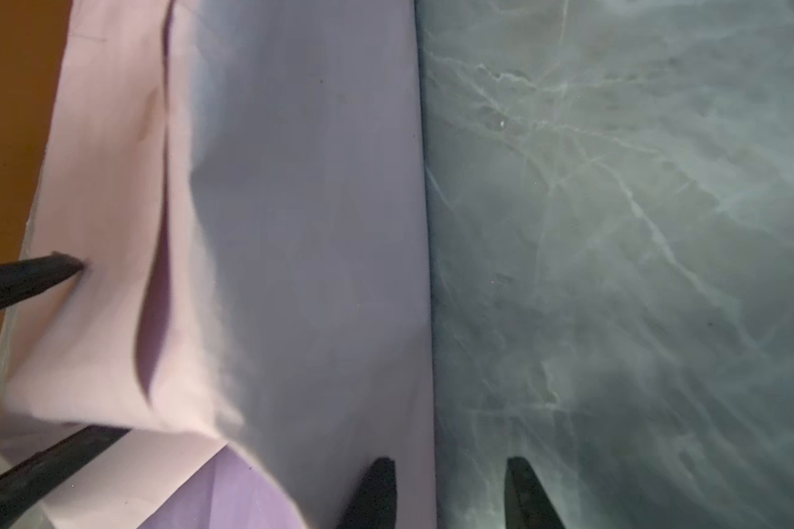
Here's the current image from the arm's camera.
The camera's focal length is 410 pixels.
<question>how much distance between gripper fingers and the paper seen at (231, 190)</question>
<answer>0.08 m.</answer>
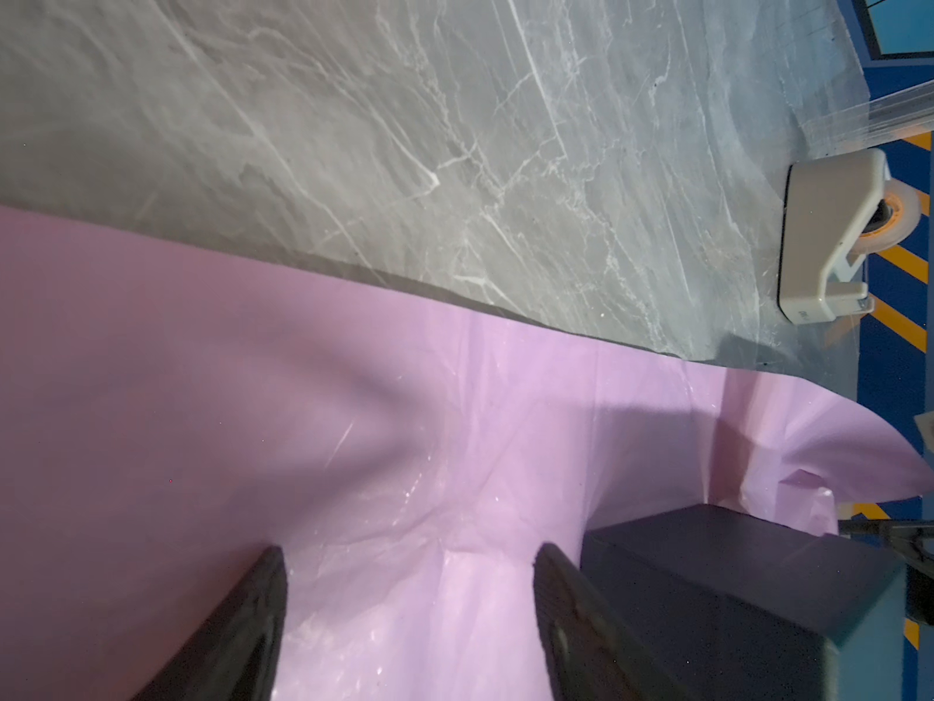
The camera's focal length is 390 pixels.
<question>how much distance between gripper fingers and the paper seen at (139, 407)</question>
<answer>0.07 m.</answer>
